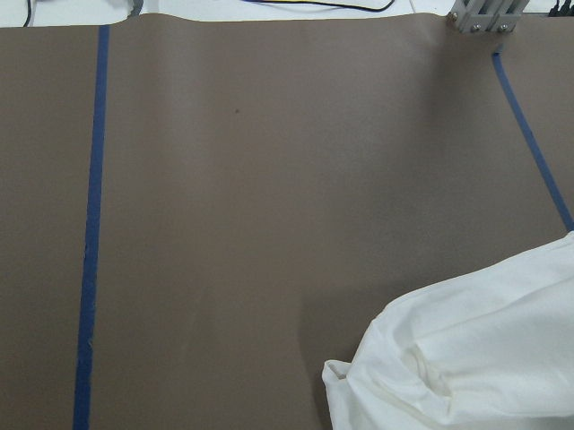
Depth reading at point (536, 21)? No need to be exact.
The camera is 48 centimetres from point (536, 21).
i need the depth for point (391, 37)
No need to be exact.
The camera is 44 centimetres from point (391, 37).
Can you measure point (448, 391) to point (520, 172)? No need to be exact.
About 21 centimetres, straight-line.
Say whether point (56, 374) sits closer to the lens than point (520, 172) does.
yep
what is distance between point (320, 398) and point (536, 21)
No need to be exact.
That's roughly 48 centimetres.
Figure out whether point (260, 220) or point (320, 398) is nearer the camera.
Point (320, 398), I think.
Has point (448, 391) got more than 20 centimetres of space between it and the camera?
yep
what's the real distance point (391, 37) to point (260, 220)
No need to be exact.
26 centimetres or so.
